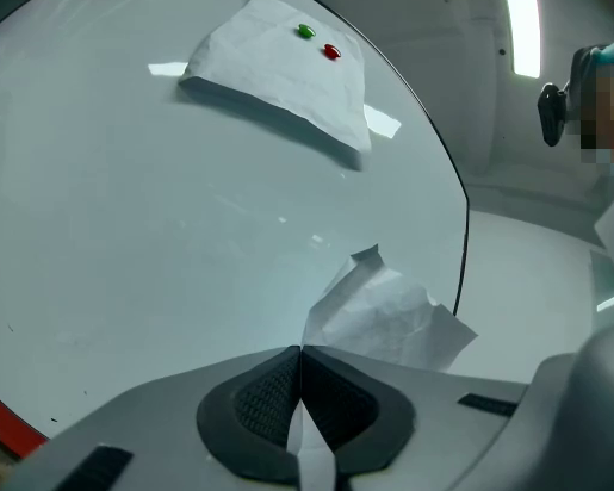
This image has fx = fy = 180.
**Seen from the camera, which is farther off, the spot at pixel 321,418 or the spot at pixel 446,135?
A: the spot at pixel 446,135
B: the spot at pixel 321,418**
A

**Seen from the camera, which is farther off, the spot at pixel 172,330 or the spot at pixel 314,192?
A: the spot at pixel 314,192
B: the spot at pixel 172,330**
A

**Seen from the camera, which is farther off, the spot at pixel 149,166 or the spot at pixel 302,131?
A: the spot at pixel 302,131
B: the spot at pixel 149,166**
A

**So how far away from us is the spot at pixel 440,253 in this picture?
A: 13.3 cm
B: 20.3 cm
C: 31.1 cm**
C

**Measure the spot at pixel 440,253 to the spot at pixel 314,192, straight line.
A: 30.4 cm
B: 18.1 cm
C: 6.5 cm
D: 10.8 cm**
A

